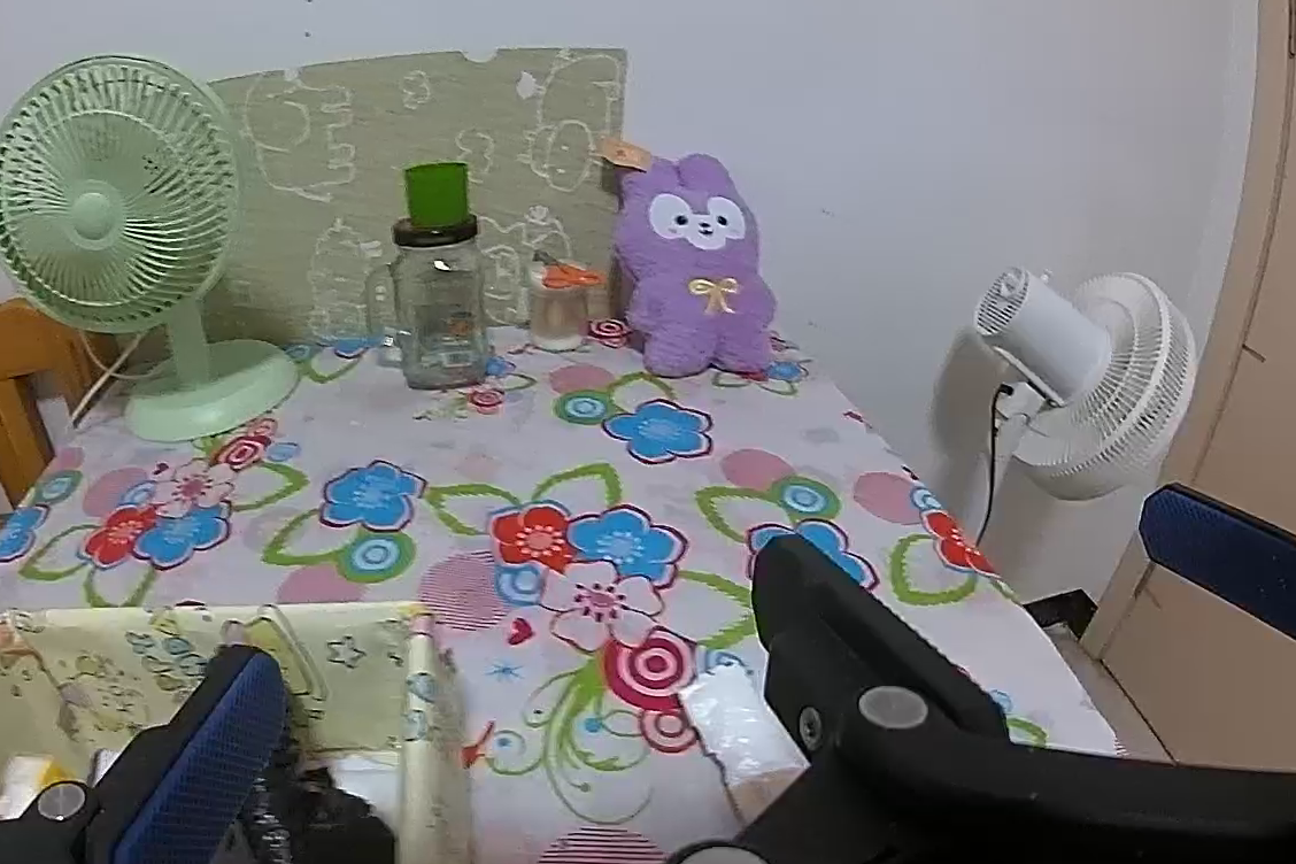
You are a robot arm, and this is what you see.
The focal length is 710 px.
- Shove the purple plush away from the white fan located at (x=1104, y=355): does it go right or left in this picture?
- left
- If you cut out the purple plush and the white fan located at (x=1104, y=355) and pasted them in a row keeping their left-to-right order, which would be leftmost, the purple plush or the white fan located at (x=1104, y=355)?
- the purple plush
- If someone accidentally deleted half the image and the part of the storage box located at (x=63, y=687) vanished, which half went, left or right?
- left
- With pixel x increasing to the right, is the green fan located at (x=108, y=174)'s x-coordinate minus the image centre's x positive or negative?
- negative
